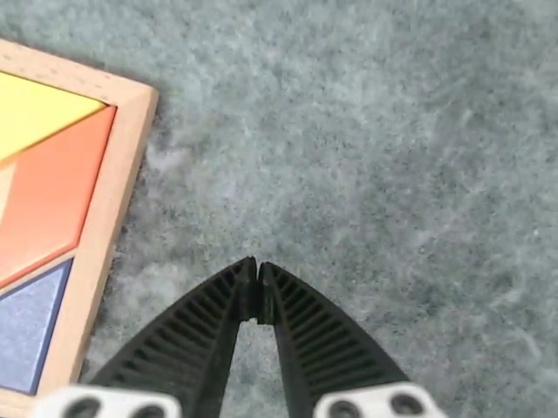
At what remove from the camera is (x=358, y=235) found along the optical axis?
151mm

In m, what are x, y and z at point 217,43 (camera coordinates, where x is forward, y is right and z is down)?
(0.143, -0.025, -0.061)

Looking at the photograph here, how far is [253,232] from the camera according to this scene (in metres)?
0.15

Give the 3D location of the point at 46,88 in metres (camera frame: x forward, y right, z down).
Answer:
(0.131, -0.080, -0.040)

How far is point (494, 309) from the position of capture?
0.16 m

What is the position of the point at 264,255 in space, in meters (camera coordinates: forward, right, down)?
(0.148, -0.009, 0.017)

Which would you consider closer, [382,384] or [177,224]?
[382,384]

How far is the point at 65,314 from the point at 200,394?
0.08 meters

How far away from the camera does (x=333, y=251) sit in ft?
0.49

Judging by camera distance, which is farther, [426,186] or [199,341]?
[426,186]

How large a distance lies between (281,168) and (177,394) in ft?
0.29

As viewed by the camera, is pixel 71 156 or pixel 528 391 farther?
pixel 528 391

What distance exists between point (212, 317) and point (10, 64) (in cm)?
10.8

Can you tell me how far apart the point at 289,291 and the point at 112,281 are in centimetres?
6.9

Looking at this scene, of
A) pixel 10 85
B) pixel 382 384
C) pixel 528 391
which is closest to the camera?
pixel 382 384

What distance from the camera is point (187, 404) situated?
75 mm

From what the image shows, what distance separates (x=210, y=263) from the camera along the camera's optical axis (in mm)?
146

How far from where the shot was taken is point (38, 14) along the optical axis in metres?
0.14

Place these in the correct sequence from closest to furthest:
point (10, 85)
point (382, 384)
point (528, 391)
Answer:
point (382, 384)
point (10, 85)
point (528, 391)

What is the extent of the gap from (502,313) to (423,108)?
0.09 meters

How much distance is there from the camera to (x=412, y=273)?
0.15m

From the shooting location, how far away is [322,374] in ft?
0.28

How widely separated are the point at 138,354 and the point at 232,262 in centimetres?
6.1
